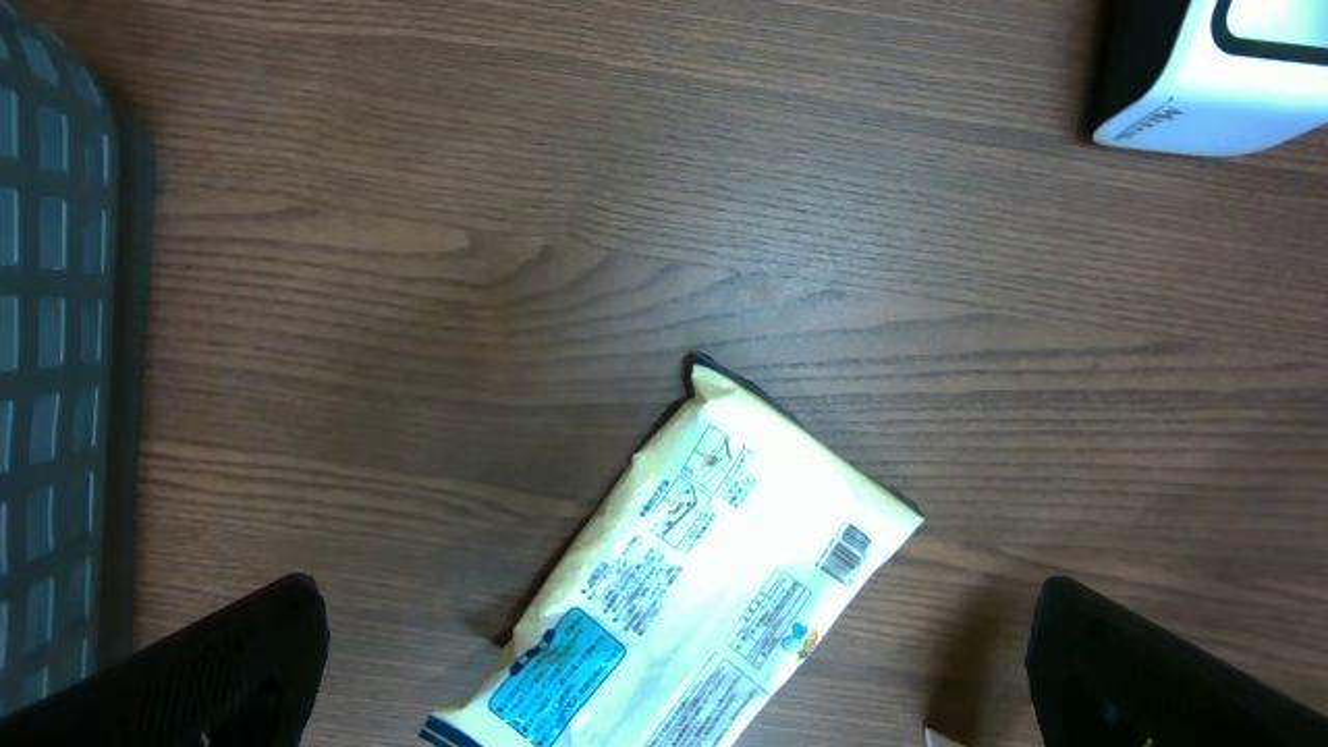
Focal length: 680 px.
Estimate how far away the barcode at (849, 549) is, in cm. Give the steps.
True size ≈ 2.4 cm
Endpoints: (834, 575), (861, 531)
Size in the image = √((861 − 834)² + (575 − 531)²) = 52 px
Distance from the camera = focal length × true size ÷ size in the image = 680 × 2.4 ÷ 52 = 31.4 cm
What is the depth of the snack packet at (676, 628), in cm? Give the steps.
True size ≈ 11.5 cm
Endpoints: (570, 549), (770, 697)
Size in the image = √((770 − 570)² + (697 − 549)²) = 249 px
Distance from the camera = focal length × true size ÷ size in the image = 680 × 11.5 ÷ 249 = 31.4 cm
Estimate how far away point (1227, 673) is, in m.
0.07
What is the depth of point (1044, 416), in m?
0.35
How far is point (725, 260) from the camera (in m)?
0.34
